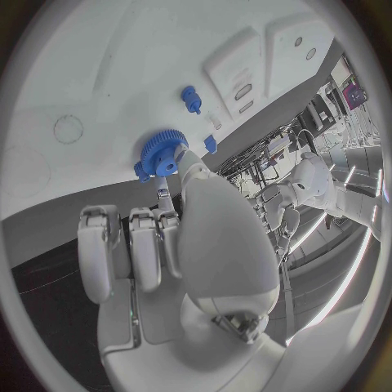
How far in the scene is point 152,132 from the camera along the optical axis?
10.6cm

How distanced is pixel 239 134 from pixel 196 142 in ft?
0.50

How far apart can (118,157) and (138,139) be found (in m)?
0.03

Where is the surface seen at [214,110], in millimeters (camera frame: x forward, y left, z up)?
(127, -30, 90)

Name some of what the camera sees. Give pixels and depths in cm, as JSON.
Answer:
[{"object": "gear", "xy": [163, 152], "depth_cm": 11.9}]

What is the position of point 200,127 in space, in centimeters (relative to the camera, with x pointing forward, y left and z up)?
(14.8, -1.2, 7.9)

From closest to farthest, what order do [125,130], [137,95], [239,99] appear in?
[137,95] → [125,130] → [239,99]

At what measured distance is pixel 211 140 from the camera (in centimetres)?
18.3

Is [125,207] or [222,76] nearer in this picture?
[222,76]

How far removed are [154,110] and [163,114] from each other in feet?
0.04

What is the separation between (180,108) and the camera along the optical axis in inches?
3.83

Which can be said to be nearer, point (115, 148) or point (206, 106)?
point (115, 148)

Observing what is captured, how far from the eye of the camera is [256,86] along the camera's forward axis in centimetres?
9.6

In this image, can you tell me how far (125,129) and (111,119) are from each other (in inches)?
0.68

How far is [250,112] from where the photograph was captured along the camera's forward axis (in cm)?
15.9

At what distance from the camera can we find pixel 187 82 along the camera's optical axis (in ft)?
0.24

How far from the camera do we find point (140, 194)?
0.860 feet

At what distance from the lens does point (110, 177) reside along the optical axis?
12.5cm
